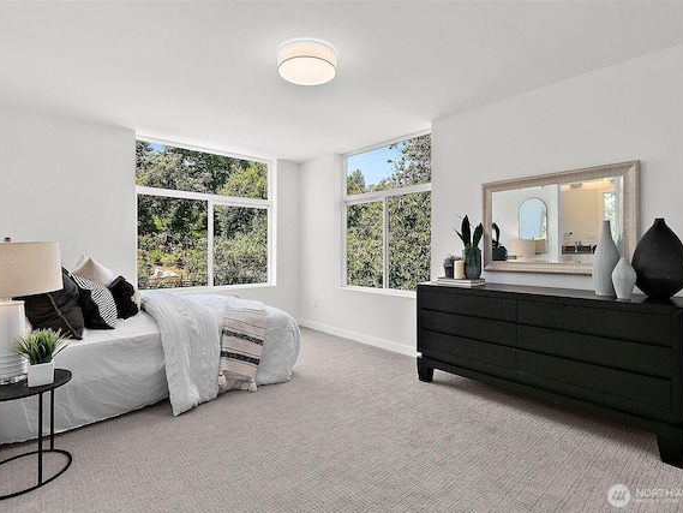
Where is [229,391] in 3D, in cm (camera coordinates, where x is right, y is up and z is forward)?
(-90, -108, 312)

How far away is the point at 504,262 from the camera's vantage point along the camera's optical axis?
3377mm

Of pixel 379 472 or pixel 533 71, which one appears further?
pixel 533 71

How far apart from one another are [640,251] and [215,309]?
3.05 meters

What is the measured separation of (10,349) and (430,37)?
286 centimetres

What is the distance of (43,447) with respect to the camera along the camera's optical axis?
2.22 meters

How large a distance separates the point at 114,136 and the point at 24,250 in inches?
105

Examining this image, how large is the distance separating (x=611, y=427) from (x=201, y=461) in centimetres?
254

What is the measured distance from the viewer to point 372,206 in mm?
4900

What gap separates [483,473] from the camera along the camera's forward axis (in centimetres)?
202

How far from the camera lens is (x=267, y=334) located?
3.31 metres

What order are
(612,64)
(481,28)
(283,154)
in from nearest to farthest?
(481,28)
(612,64)
(283,154)

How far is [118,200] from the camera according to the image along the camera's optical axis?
413 centimetres

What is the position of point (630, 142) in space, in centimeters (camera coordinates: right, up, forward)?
(196, 77, 270)

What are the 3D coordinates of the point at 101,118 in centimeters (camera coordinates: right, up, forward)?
(-235, 135, 378)

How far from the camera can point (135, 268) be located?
167 inches

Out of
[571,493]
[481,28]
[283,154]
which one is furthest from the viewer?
[283,154]

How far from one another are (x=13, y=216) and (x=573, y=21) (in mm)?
4594

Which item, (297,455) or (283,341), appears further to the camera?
(283,341)

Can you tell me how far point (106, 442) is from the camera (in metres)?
2.28

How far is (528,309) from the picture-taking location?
8.84 ft

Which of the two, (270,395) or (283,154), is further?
(283,154)

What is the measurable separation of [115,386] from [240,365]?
2.87 ft
